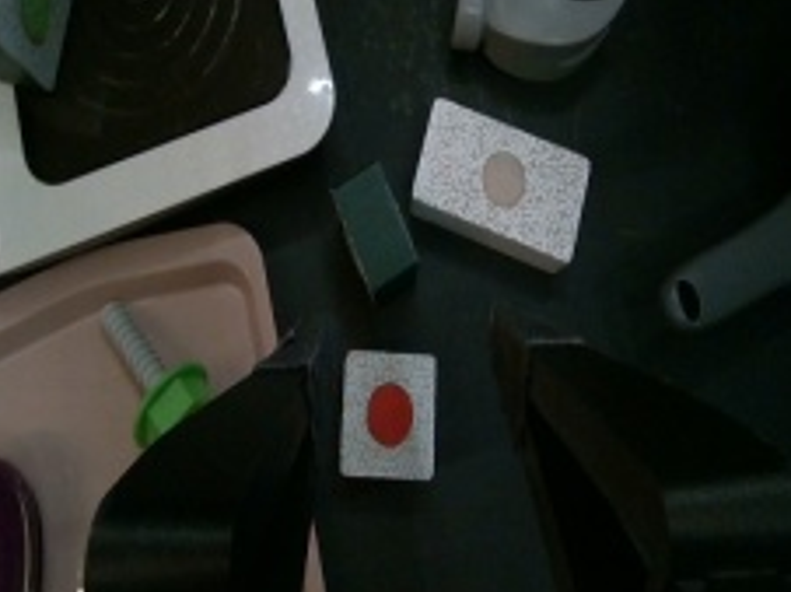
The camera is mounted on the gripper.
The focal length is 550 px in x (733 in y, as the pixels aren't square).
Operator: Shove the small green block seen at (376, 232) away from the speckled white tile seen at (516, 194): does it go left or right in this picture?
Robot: Left
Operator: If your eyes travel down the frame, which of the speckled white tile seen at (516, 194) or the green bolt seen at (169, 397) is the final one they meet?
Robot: The green bolt
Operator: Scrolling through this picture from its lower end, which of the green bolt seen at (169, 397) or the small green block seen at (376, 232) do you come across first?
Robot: The green bolt
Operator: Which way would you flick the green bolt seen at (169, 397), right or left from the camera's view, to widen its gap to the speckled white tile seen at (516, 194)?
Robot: Left
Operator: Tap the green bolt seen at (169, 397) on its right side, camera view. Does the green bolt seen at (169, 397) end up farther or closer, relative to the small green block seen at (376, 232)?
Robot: Farther
